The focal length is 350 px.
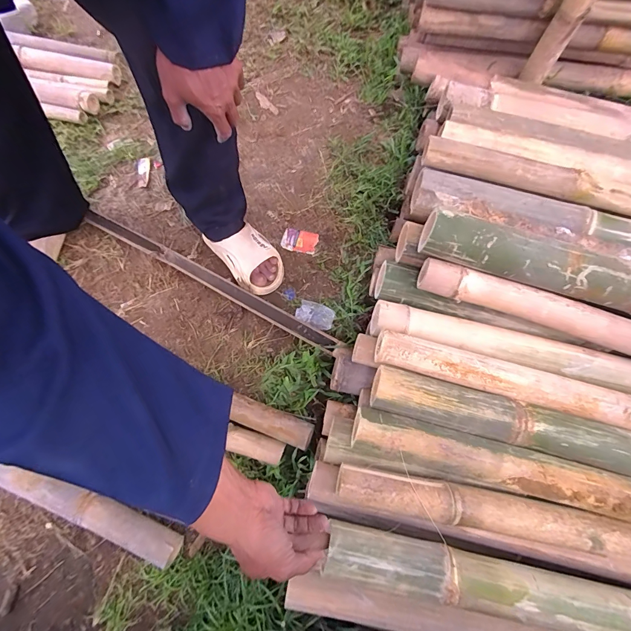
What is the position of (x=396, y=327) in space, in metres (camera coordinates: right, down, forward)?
(0.132, 0.019, 0.565)

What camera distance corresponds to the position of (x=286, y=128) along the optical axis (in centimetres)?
104.0

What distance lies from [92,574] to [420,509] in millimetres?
594

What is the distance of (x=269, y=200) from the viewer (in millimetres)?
920

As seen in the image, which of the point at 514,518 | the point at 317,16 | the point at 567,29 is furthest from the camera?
the point at 317,16

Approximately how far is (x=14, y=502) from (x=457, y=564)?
2.559 ft

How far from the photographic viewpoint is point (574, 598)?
400mm

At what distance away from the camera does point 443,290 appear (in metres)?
0.546

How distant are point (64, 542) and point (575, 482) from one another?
2.746 feet

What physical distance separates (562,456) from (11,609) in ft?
2.975

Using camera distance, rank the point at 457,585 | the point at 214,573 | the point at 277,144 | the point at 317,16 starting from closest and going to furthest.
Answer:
the point at 457,585 < the point at 214,573 < the point at 277,144 < the point at 317,16

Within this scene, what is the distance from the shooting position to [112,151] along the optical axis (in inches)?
39.74

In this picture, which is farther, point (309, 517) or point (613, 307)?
point (613, 307)

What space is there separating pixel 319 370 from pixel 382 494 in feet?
1.001

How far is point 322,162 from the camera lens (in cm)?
95.4

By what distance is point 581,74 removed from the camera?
2.872ft

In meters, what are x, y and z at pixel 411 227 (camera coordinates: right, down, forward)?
(0.164, -0.150, 0.591)

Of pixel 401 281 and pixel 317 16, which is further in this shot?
pixel 317 16

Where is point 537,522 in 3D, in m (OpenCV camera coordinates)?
(0.288, 0.269, 0.451)

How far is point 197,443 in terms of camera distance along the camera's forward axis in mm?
302

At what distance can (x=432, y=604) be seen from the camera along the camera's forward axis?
45.6 centimetres

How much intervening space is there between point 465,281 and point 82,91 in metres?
1.212

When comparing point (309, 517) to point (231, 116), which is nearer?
point (309, 517)
